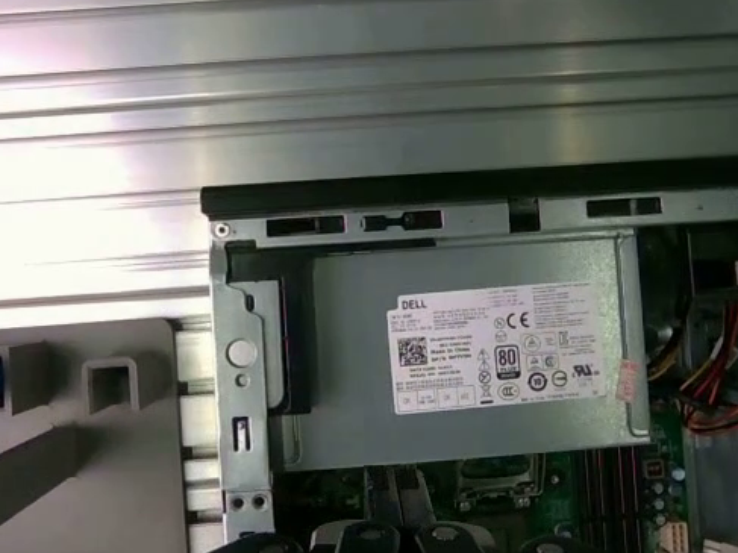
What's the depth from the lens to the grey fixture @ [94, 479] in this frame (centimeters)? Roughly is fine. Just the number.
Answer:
36
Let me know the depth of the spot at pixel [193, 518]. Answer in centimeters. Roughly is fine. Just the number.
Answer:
37
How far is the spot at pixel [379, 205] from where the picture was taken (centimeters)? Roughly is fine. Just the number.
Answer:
21
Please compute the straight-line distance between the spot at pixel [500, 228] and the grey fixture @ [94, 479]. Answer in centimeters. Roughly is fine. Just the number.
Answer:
29
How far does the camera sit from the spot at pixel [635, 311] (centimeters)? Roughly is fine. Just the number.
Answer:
22
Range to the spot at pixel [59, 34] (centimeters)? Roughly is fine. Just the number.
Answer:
37
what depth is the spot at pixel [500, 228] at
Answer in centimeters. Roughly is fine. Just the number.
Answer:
21
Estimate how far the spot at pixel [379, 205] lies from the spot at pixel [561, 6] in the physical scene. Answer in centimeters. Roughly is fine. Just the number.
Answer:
26
